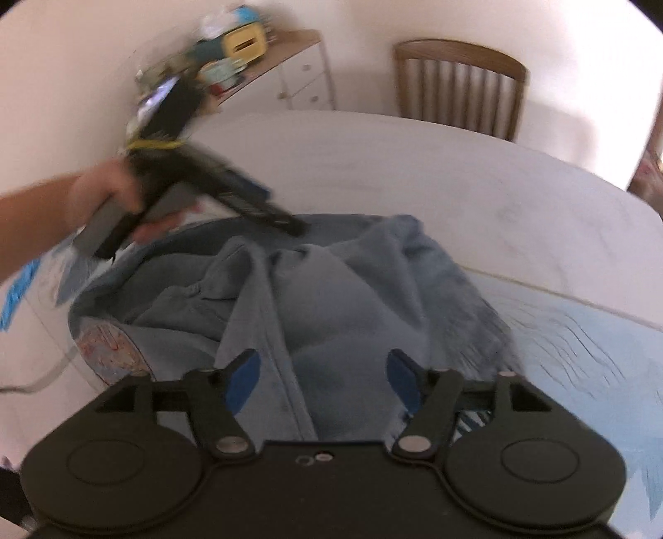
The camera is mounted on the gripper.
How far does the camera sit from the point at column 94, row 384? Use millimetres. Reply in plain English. The point at column 94, row 384 lies at roughly 265 mm from the camera.
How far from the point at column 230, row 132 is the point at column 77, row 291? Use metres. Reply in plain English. The actual distance between the point at column 77, row 291 and the point at column 230, row 132 is close to 0.38 m.
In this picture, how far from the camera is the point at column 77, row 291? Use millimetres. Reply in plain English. Looking through the camera, the point at column 77, row 291 is about 357 mm away.
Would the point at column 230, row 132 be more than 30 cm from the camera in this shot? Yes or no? Yes
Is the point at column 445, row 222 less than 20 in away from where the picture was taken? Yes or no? Yes
